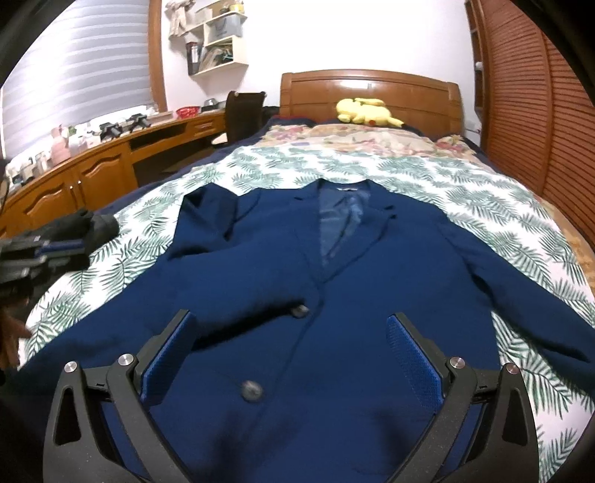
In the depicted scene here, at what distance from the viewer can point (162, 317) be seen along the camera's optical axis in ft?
0.723

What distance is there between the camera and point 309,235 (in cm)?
35.6

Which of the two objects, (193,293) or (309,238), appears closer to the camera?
(193,293)

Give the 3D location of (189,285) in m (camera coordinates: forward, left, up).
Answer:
(0.263, 0.127, -0.049)

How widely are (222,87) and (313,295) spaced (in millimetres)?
2344

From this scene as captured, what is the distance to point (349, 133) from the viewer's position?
1.263 m

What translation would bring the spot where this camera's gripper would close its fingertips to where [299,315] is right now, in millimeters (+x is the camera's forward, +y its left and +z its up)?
(97, -8, -34)

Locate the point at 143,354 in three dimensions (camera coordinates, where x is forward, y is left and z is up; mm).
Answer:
(67, 57, -41)

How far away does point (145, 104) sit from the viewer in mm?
1318

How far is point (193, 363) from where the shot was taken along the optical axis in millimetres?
175

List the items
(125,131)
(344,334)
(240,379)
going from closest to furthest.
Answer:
(240,379) < (344,334) < (125,131)

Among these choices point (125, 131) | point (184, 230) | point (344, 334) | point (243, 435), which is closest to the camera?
point (243, 435)

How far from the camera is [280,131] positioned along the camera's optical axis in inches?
54.85

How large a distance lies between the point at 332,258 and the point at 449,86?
1.867 metres

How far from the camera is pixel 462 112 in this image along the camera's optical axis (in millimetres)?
1175

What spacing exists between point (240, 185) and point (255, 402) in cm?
54.8

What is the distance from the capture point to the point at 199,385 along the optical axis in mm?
156

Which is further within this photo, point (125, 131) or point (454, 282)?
point (125, 131)

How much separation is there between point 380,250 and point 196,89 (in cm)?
235.3

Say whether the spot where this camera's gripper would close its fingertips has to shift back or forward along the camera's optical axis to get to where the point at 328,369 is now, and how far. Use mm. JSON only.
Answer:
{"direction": "forward", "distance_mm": 41}

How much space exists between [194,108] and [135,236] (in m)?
1.697

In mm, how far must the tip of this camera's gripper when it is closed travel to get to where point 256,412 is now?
93

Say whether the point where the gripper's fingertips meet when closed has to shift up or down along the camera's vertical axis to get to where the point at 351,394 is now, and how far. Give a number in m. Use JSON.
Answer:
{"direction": "down", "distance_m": 0.078}

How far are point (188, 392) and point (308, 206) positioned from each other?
36.2 cm

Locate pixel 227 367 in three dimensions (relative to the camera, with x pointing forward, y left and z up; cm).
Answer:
(17.4, 5.5, -10.5)

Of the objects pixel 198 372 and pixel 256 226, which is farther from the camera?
pixel 256 226

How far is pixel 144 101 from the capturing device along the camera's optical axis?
4.259 ft
